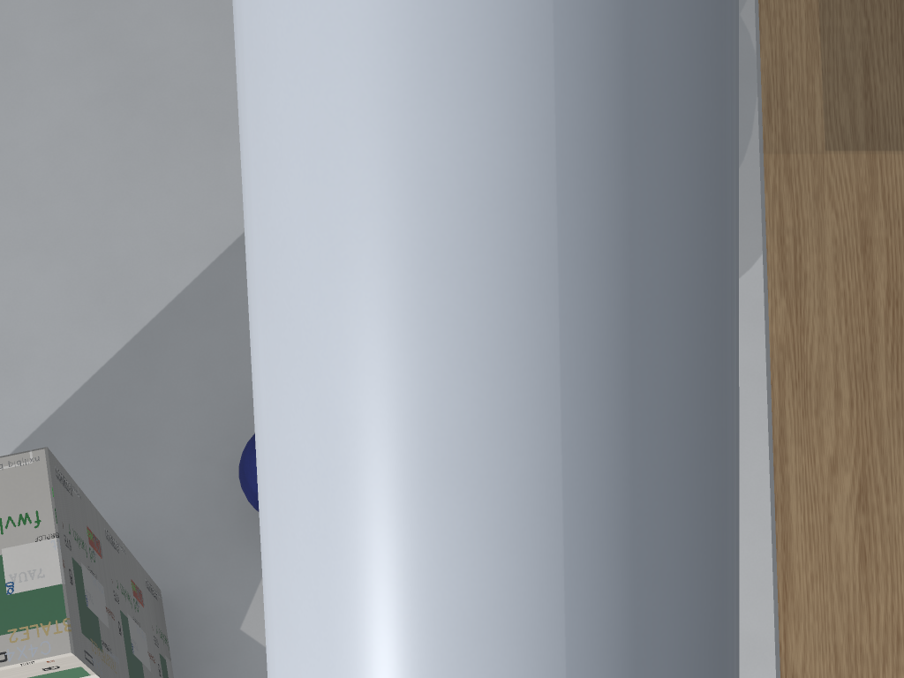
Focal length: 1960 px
The estimated depth of the point at <464, 518> from the camera is 11.4 in.
Between the point at <779, 197> and the point at <704, 321>, the object deeper in the scene is the point at <779, 197>.
For the point at <154, 659> versus the point at <514, 464>, closer to the camera is the point at <514, 464>.
Seen from the camera, the point at <455, 598> lies at a depth of 11.5 in.
The camera depth at the point at <363, 585> is 11.7 in.
From the point at <455, 598> to the point at <514, 464> it is 0.9 in.
